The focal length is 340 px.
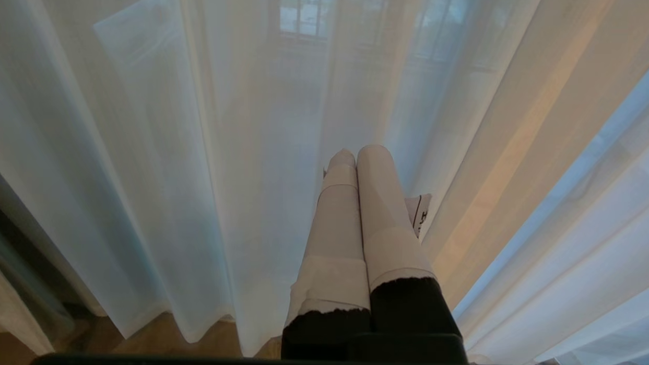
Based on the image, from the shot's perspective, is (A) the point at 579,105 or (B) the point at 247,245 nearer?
(A) the point at 579,105

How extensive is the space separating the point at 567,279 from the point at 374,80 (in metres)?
0.689

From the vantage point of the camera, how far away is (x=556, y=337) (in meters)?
0.919

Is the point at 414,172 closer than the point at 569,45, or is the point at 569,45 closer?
the point at 569,45

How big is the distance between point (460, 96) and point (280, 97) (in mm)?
226

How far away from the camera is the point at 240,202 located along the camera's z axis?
560 millimetres

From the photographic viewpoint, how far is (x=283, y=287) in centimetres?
74.4

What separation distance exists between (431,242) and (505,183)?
166mm

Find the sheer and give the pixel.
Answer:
(202, 150)

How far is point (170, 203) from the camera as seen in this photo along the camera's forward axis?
57.8cm

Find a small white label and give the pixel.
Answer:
(419, 212)

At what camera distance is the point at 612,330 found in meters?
0.921

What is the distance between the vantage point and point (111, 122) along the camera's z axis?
1.517ft

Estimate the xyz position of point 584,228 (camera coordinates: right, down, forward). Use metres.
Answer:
(0.502, 0.090, 0.638)

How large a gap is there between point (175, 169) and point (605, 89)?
23.69 inches

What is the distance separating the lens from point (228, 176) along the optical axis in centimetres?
52.3

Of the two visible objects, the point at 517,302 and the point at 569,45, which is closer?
the point at 569,45

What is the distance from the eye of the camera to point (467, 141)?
448 millimetres

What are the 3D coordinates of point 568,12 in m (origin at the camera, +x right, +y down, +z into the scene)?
(0.249, -0.173, 0.336)
